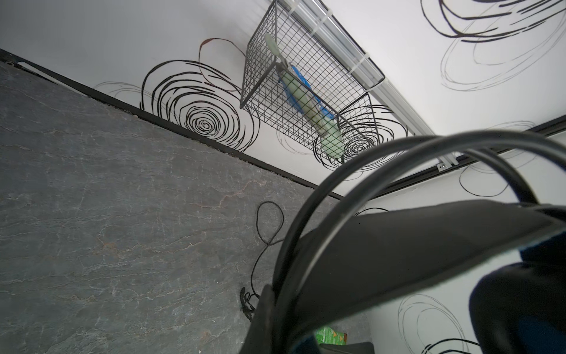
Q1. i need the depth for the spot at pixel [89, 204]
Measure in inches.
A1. 15.0

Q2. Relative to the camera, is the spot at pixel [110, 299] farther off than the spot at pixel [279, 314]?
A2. Yes.

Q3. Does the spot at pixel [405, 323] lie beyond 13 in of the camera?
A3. Yes.

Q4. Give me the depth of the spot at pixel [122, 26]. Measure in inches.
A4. 15.0

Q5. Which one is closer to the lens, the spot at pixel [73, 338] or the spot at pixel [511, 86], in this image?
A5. spot at pixel [73, 338]

